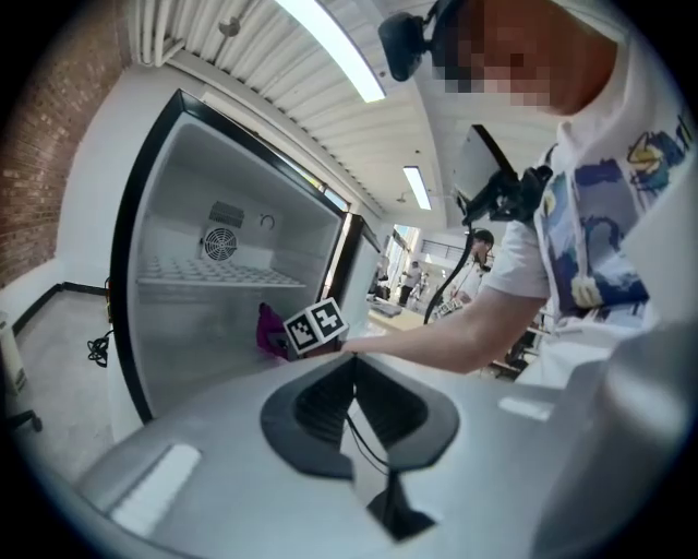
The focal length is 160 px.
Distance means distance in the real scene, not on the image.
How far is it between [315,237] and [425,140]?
1.809m

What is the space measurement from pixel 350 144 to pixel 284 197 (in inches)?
99.04

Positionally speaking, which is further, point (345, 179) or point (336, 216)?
point (345, 179)

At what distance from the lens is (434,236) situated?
4.126 m

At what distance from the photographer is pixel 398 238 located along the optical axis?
4.453 metres

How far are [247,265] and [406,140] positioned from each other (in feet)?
7.502

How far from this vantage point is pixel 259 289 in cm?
44.3

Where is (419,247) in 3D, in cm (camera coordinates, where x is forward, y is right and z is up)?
(431.0, 188.9, 75.8)

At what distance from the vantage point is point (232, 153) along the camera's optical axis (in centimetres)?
14.7

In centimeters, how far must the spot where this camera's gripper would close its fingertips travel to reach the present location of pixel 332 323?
17.3

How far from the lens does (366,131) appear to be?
1.709m

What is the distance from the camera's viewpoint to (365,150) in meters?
2.101

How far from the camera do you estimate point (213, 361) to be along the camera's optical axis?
27.5cm

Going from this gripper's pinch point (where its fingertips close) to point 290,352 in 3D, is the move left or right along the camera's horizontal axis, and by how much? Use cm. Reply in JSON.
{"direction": "left", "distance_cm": 12.2}

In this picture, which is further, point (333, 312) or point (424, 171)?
point (424, 171)

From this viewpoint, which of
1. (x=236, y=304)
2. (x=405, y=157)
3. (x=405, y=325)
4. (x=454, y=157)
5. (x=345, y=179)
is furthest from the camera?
(x=345, y=179)

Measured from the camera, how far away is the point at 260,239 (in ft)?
1.289

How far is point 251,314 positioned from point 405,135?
2.324 m

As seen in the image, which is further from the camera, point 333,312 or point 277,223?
point 277,223

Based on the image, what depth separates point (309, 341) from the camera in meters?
0.254

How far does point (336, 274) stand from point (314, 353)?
18.3 cm

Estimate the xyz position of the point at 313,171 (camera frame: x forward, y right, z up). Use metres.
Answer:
(2.718, -0.687, 1.901)

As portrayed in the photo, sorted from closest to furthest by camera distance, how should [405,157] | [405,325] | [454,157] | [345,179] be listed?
1. [405,325]
2. [454,157]
3. [405,157]
4. [345,179]

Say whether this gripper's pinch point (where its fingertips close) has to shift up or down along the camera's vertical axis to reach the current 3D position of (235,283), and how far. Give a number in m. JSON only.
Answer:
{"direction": "up", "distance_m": 0.040}

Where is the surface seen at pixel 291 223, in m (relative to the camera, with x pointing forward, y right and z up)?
(0.422, -0.160, 0.140)

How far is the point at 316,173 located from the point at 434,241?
11.039 feet

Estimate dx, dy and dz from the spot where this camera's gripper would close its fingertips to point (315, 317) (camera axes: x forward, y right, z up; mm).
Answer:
(150, -65, -16)
